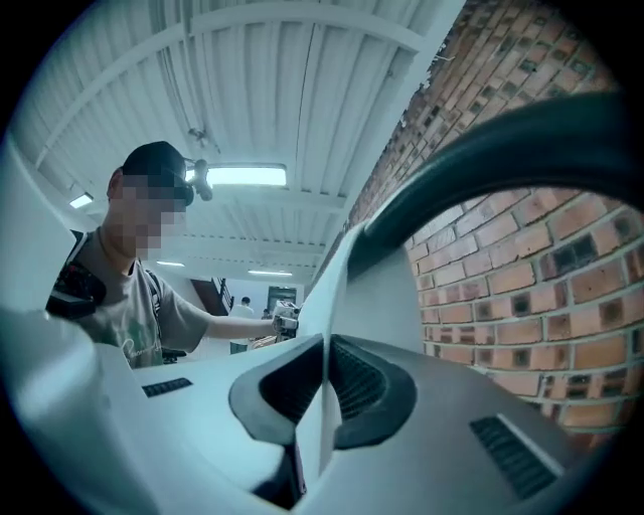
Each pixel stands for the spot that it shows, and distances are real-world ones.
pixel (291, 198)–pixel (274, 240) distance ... 1.5 m
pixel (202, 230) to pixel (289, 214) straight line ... 1.9 m
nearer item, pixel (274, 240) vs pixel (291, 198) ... pixel (291, 198)
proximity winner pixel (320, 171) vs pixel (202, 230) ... pixel (320, 171)
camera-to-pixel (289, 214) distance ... 2.2 m
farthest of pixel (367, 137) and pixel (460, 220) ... pixel (367, 137)
